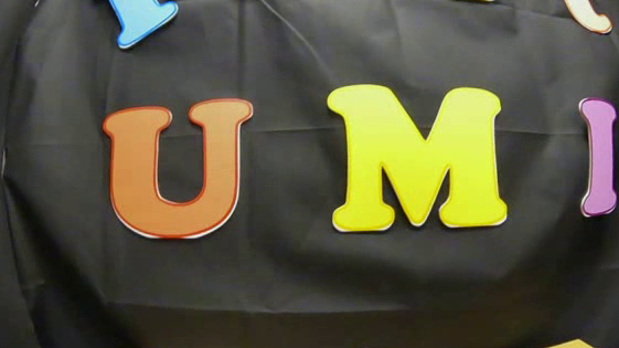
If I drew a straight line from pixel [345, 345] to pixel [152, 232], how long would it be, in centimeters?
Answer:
45.7 cm
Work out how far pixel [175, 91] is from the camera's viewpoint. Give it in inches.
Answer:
25.3 in
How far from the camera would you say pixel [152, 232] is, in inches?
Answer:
24.2 in
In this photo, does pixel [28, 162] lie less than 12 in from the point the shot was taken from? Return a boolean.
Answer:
False
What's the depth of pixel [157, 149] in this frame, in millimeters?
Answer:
627 mm
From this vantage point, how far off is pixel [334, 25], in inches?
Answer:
26.0 in
